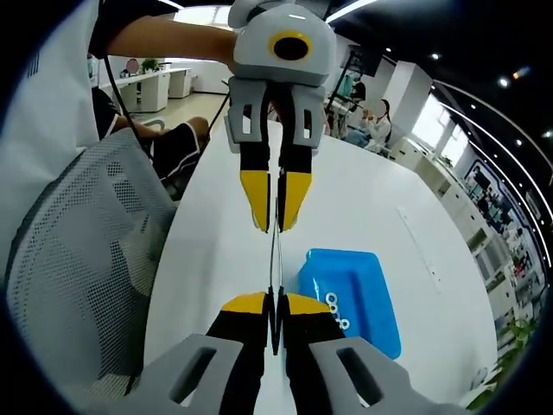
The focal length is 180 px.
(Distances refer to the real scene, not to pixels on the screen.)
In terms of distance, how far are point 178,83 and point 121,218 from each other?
163.18 inches

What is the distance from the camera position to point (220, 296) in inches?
7.98

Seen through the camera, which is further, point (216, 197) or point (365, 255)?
point (216, 197)

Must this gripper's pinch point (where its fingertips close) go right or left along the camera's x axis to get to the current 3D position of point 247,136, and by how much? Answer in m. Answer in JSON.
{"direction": "left", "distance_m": 0.027}

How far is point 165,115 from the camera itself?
2242 millimetres

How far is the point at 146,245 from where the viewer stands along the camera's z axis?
22.5 cm

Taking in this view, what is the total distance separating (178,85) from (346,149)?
154.98 inches

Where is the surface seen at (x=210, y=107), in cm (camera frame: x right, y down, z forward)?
(-124.4, -191.4, 280.4)

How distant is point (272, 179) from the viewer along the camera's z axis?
16.01 inches

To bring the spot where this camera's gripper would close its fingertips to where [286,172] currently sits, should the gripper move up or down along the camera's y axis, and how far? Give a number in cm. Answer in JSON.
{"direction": "up", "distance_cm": 9.2}

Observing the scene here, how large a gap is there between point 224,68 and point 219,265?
4554 mm

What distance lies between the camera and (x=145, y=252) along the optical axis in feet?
0.72

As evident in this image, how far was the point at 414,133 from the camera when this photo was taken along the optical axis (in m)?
3.42

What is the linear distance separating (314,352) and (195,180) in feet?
1.16

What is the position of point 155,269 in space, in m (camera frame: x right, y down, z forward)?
(-0.190, 0.090, 0.228)

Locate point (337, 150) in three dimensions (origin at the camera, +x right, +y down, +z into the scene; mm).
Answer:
(235, -241, 669)

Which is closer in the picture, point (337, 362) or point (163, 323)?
point (337, 362)

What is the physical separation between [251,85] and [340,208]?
333 mm

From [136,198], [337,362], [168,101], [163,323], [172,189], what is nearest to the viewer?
[337,362]

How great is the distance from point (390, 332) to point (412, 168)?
3.22 meters

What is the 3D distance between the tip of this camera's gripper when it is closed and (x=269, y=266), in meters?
0.13

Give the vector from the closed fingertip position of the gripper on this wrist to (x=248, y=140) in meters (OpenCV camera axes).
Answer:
(-0.026, -0.115, 0.003)

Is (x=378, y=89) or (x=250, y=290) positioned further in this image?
(x=378, y=89)

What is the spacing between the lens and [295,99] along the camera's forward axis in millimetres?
132

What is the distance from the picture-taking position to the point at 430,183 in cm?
232.9

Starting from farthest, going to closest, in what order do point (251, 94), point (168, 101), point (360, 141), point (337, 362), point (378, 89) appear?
1. point (378, 89)
2. point (168, 101)
3. point (360, 141)
4. point (251, 94)
5. point (337, 362)

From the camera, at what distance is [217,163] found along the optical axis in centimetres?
39.2
